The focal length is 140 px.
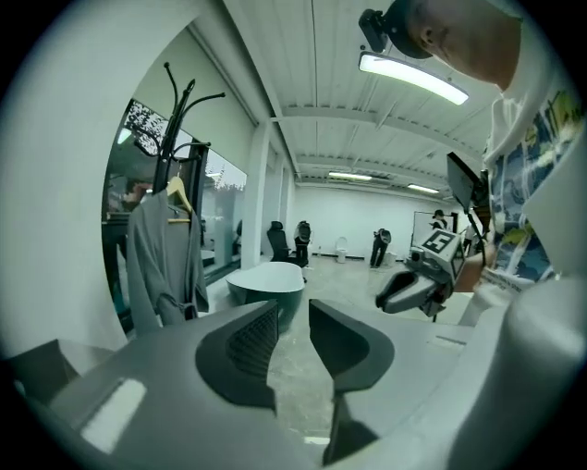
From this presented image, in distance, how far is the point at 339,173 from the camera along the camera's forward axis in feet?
11.51

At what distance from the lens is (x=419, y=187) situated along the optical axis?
3185 millimetres

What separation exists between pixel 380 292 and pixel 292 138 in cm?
308.6

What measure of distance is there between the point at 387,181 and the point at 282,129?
358.5 centimetres

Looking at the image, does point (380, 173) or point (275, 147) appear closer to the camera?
point (275, 147)

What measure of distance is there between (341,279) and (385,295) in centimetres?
280.4

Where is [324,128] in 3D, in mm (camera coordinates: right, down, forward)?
(548, -1929, 2122)

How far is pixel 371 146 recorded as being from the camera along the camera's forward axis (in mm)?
2438

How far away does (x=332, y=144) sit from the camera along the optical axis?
2.64 metres

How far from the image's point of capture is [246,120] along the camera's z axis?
144.8 cm

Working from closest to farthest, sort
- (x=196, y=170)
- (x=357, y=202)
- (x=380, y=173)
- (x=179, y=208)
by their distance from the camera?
(x=179, y=208) → (x=196, y=170) → (x=380, y=173) → (x=357, y=202)

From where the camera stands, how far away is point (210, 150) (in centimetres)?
105.0

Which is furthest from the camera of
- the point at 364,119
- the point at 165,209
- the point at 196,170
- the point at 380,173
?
the point at 380,173

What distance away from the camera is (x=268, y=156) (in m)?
2.42

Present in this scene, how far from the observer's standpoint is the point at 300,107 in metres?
1.66

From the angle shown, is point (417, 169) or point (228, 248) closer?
point (228, 248)

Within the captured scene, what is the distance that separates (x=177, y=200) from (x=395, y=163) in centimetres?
425.3

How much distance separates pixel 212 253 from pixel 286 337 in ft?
3.95

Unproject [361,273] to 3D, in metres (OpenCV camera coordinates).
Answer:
(1.687, 0.950, 3.175)

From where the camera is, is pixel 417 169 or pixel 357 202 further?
pixel 357 202

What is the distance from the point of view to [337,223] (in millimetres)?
4416

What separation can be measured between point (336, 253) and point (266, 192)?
287.9 centimetres

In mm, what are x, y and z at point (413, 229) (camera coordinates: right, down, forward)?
(2996, -127, 2844)
